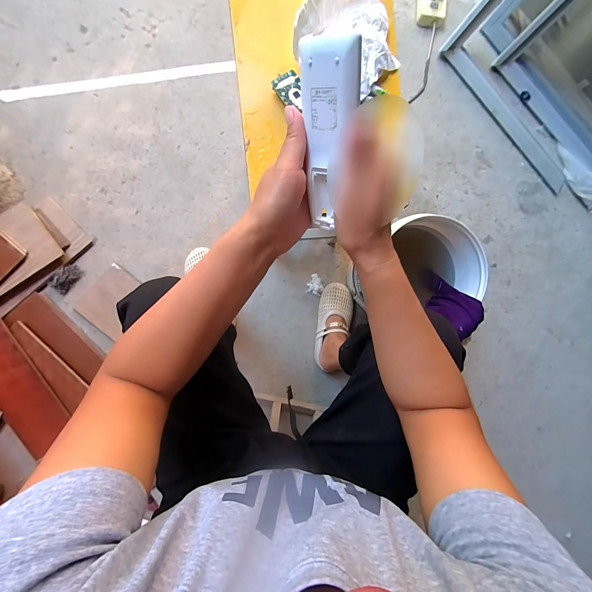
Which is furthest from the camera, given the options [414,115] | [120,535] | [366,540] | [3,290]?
[414,115]

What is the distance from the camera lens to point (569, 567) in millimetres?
174

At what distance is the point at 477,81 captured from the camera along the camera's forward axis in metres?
0.86

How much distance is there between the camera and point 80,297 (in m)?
0.79

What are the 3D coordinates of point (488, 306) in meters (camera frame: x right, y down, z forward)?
(0.608, 0.033, 0.902)

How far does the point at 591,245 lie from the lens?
3.025 ft

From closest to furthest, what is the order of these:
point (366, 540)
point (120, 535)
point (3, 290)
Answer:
point (120, 535) → point (366, 540) → point (3, 290)

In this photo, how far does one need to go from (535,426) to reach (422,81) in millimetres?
1156

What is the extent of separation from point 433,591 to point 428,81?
3.637ft

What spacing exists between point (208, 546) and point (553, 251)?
119.8cm

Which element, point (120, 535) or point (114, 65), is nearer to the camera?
point (120, 535)

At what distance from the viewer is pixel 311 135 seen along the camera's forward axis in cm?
25.6

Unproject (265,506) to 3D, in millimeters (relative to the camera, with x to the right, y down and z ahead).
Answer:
(-26, 179, 243)

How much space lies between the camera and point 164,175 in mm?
810

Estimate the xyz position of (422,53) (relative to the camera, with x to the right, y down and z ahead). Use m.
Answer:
(0.377, -0.721, 0.847)

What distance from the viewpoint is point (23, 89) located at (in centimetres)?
74.5

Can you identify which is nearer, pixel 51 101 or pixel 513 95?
pixel 51 101

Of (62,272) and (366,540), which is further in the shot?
(62,272)

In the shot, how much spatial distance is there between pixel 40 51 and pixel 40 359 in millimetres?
822

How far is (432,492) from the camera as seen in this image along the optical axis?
26.2 cm

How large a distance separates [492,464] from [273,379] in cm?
65.0

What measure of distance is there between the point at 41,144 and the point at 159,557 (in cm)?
102.0

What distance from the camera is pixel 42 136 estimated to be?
2.515ft
